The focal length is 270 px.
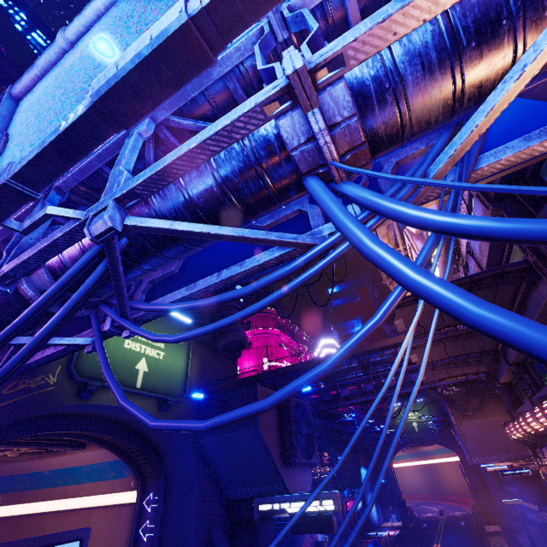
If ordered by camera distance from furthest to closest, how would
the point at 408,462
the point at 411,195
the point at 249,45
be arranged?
the point at 408,462 > the point at 249,45 > the point at 411,195

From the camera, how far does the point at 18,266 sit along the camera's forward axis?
3775 mm

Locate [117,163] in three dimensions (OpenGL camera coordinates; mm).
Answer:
(-2076, 1462, -3641)

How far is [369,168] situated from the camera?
3.30 meters

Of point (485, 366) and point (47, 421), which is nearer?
point (47, 421)

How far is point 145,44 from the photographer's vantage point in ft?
6.10

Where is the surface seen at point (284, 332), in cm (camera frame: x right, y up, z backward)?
(238, -1302, -6081)

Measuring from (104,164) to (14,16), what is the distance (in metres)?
102

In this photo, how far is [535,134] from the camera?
305cm

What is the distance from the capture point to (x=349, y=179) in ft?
10.9

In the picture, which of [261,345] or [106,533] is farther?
[261,345]

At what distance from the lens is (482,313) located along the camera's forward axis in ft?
5.42

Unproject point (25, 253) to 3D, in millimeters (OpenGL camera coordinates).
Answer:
(-3442, 278, -3791)

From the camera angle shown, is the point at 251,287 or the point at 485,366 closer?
the point at 251,287

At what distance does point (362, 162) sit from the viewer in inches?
122

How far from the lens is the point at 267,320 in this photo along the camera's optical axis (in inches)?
2232

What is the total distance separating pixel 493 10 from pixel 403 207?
5.62 feet

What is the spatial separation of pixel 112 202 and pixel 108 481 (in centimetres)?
2620

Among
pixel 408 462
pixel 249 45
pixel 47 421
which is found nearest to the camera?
pixel 249 45

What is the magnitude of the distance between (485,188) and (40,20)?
113 m

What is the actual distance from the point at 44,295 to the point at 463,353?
18230 mm

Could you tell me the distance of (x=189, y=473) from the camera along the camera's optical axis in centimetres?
1778

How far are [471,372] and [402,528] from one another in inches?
1693
